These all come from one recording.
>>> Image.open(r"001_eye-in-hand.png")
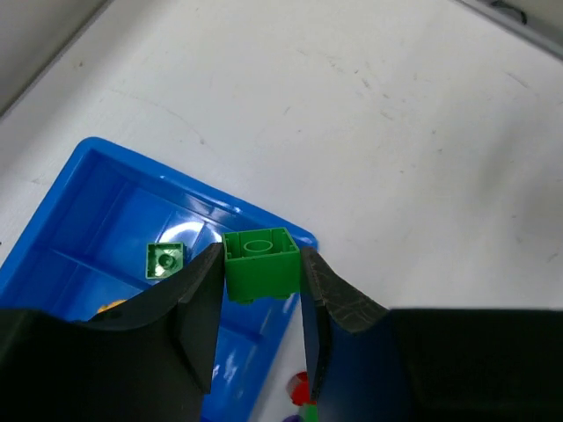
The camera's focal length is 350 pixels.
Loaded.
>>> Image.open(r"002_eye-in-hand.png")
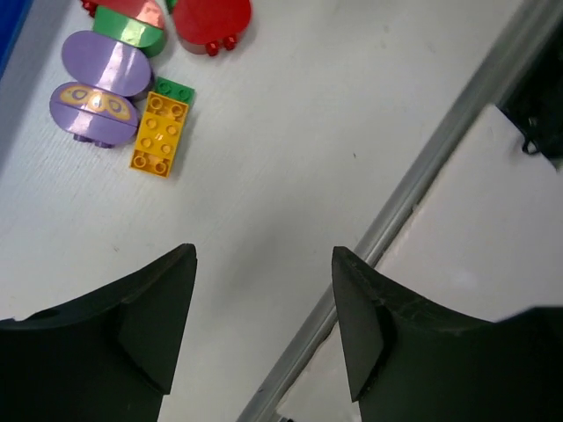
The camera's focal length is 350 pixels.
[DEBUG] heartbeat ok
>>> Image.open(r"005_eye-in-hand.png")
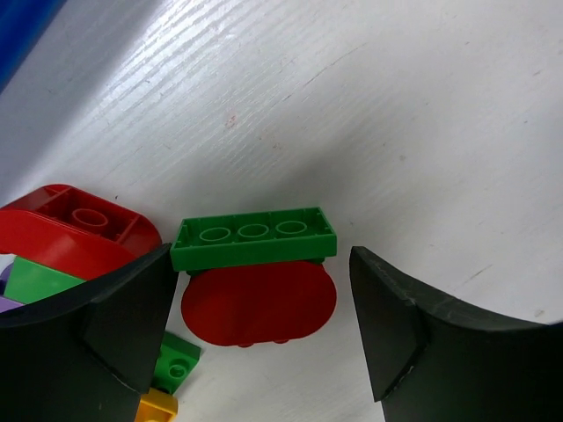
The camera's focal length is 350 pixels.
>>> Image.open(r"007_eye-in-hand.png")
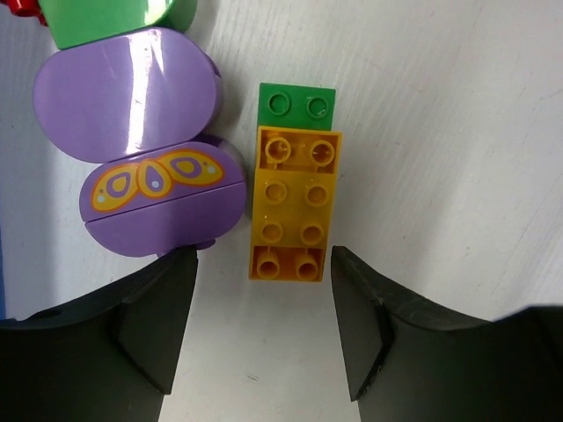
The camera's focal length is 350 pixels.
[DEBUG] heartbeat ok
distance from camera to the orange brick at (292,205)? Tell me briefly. Around 13.6 cm.
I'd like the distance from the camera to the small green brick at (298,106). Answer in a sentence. The depth is 14.3 cm.
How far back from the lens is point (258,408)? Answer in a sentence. I'd say 20.5 cm.
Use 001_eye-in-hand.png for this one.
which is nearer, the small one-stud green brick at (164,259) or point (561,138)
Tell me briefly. The small one-stud green brick at (164,259), it seems.
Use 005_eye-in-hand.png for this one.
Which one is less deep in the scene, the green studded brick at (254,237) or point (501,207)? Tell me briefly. Looks like the green studded brick at (254,237).
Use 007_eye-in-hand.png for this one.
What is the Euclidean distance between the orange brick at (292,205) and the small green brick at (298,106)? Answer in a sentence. The distance is about 4.2 cm.
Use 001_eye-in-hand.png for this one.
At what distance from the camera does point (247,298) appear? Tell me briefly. 14.4 cm or so.
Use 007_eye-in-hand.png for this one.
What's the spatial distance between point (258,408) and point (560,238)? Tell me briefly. ~19.2 cm
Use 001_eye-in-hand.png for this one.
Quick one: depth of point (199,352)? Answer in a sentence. It's 9.8 cm away.
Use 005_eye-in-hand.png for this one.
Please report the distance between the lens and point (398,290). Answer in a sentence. It's roughly 9.3 cm from the lens.
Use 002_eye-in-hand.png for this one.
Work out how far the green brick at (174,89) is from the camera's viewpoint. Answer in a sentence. Its depth is about 29.2 cm.
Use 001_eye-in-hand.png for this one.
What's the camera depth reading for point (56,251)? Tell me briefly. Around 26.7 cm.
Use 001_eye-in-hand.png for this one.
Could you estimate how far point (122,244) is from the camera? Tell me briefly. Looks like 32.4 cm.
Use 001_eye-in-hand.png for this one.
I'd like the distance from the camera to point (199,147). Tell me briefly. Somewhere near 35.5 cm.
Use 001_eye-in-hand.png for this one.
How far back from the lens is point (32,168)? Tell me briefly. About 33.6 cm.
